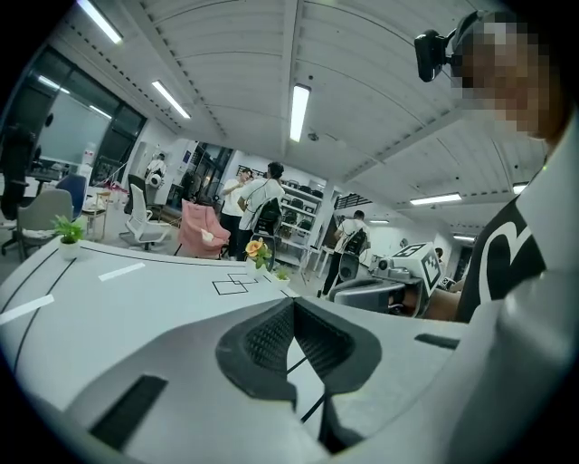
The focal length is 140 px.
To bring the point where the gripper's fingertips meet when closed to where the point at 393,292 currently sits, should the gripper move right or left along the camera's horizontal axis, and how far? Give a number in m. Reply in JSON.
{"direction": "right", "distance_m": 0.125}

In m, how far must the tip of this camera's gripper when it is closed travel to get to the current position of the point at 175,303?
0.312

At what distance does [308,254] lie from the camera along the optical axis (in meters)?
3.557

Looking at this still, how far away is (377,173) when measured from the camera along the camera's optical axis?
2.810 m

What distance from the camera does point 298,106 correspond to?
1.448 m

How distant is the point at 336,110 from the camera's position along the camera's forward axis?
64.93 inches

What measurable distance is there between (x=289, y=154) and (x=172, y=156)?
4.087 meters

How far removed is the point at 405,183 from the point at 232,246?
404.5 centimetres

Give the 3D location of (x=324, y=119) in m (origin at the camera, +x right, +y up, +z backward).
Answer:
(0.571, 1.907, -1.929)

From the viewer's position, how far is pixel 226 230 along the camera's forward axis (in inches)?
82.98

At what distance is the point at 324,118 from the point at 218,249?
2755mm

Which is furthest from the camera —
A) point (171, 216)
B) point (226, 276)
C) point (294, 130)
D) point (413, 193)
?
point (171, 216)

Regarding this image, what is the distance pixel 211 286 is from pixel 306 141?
10.755ft

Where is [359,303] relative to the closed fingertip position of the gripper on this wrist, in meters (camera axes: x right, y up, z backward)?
(0.072, -0.031, -0.029)

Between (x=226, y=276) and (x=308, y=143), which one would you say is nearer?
(x=226, y=276)

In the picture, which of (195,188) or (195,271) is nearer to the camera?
(195,271)

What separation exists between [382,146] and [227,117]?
3372 mm

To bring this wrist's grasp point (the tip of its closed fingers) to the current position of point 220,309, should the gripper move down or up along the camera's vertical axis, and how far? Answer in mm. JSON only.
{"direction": "down", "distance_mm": 138}

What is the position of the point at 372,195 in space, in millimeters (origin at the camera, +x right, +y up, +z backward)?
(2497, 1085, -3779)

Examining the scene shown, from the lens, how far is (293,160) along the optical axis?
368.2 cm

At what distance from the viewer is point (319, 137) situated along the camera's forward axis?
96.75 inches

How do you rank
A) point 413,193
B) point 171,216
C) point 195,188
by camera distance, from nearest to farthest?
point 413,193, point 171,216, point 195,188

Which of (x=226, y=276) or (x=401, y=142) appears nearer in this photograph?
(x=226, y=276)

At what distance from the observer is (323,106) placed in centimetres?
166.2

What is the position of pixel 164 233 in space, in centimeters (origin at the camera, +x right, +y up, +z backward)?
(-146.8, -3.2, -125.4)

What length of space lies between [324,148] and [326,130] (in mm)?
598

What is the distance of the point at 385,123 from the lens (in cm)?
149.8
